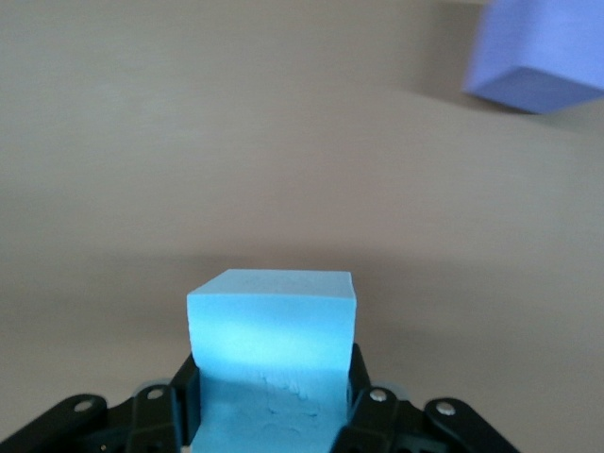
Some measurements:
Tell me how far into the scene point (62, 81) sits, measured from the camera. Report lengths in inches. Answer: Around 9.0 in.
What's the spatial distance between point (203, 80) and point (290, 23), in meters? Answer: Around 0.068 m.
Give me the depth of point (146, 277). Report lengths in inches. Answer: Around 9.8 in.
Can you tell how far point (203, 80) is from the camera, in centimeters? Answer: Around 23.6 cm.
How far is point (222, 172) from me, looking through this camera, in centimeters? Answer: Around 24.4 cm.
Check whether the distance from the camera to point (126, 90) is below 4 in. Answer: No.
